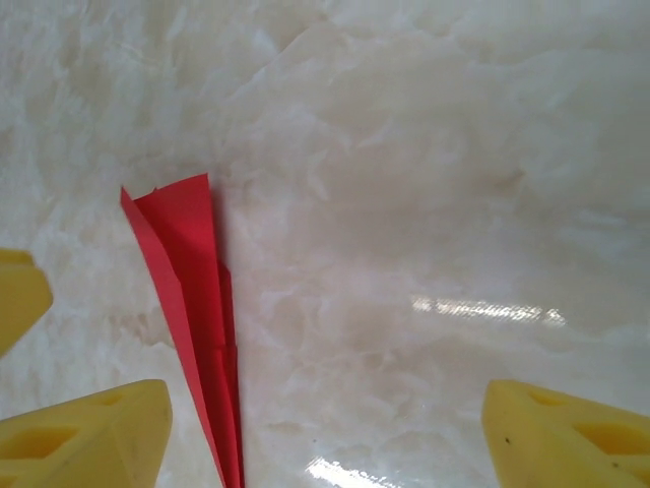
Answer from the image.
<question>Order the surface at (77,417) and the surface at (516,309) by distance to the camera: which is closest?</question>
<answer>surface at (77,417)</answer>
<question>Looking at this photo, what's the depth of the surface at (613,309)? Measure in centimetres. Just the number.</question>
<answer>13.2</answer>
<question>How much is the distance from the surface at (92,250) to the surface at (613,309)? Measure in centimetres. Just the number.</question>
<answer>32.2</answer>
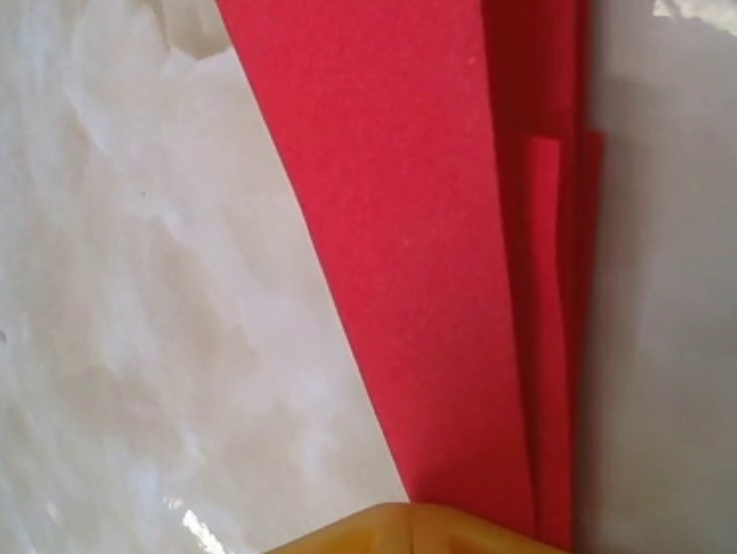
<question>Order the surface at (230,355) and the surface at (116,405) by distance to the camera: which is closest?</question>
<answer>surface at (230,355)</answer>
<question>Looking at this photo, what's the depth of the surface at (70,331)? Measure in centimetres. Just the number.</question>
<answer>16.1</answer>
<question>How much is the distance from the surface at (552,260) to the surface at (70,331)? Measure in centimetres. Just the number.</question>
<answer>11.8</answer>
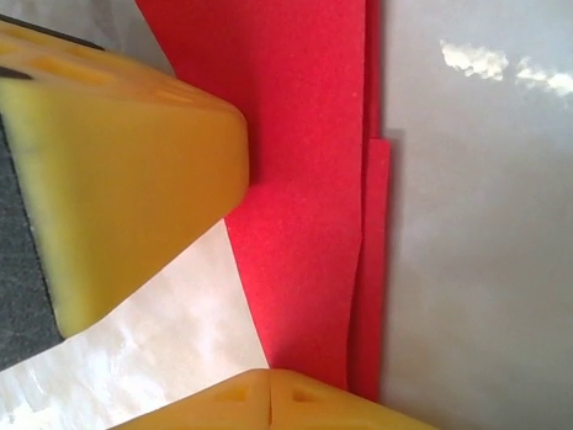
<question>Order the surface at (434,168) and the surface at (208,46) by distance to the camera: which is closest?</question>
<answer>surface at (434,168)</answer>
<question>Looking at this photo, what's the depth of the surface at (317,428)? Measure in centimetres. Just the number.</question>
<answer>7.0</answer>
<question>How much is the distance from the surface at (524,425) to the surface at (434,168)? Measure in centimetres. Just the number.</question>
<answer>3.7</answer>
